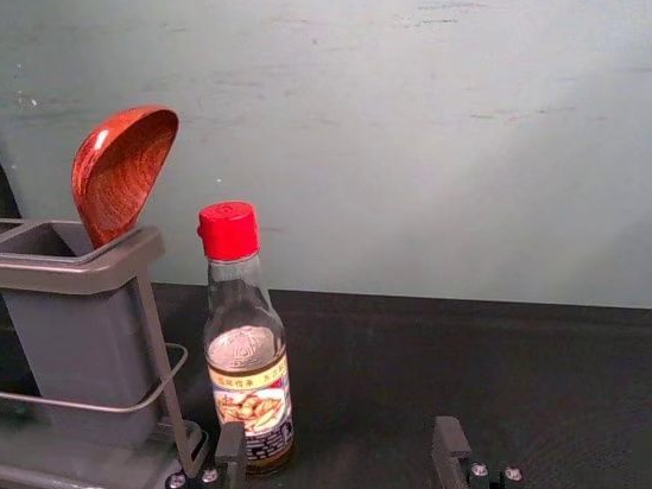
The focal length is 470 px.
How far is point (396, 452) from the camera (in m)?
0.327
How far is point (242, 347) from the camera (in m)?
0.277
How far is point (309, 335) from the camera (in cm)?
43.7
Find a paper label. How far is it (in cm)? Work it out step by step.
Location: (252, 399)
Endpoints: (219, 417), (292, 404)
Apparent size = √((292 - 219)² + (417 - 404)²) = 74 px
True size ≈ 4.8 cm
Distance = focal length · true size / apparent size = 470 · 4.8 / 74 = 30.5 cm
